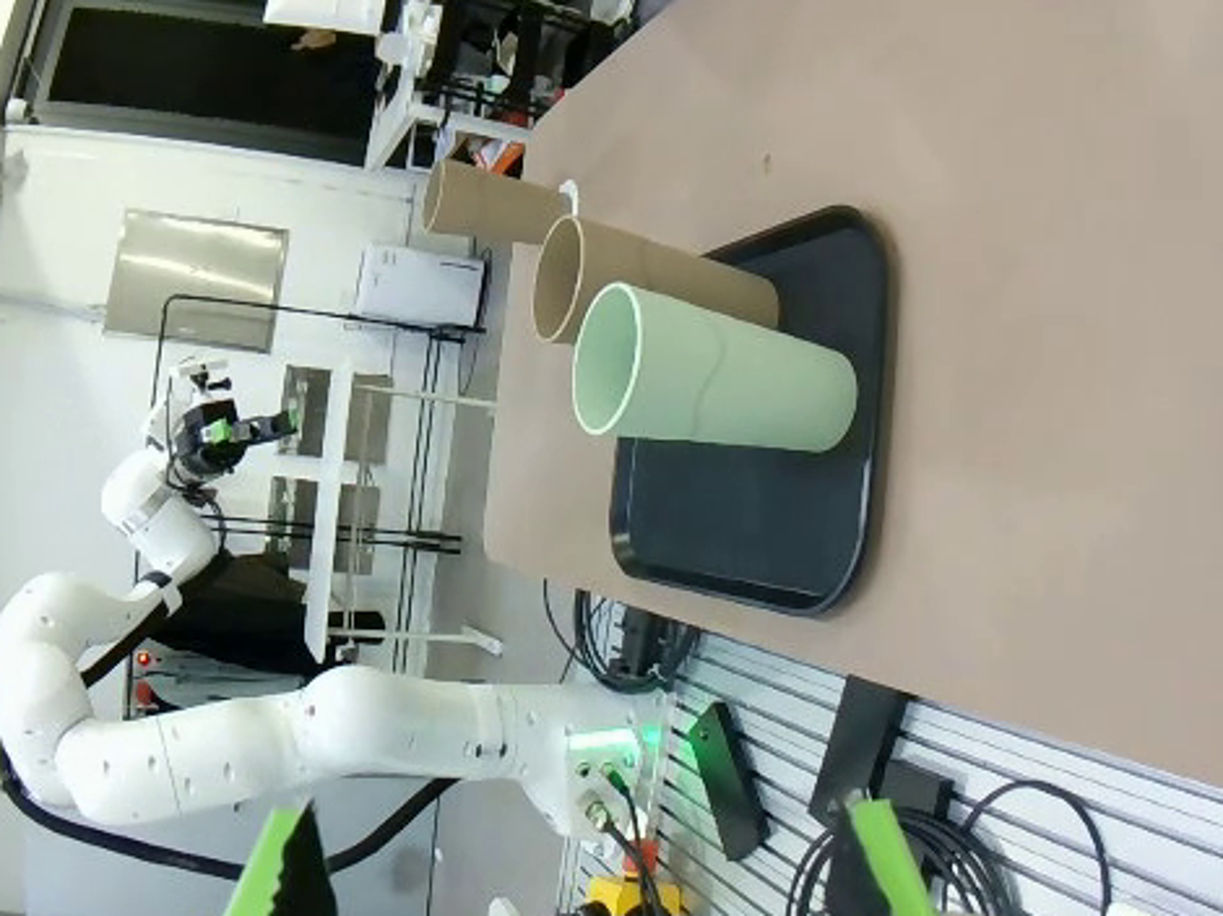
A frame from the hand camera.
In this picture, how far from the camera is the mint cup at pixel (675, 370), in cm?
48.4 centimetres
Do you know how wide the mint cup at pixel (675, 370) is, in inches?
2.9 inches
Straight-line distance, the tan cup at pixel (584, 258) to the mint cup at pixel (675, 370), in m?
0.119 metres
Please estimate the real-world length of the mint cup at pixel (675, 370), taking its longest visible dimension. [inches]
6.7 inches
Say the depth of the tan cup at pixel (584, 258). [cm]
55.5 centimetres
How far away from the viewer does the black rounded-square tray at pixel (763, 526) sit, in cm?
62.9 centimetres
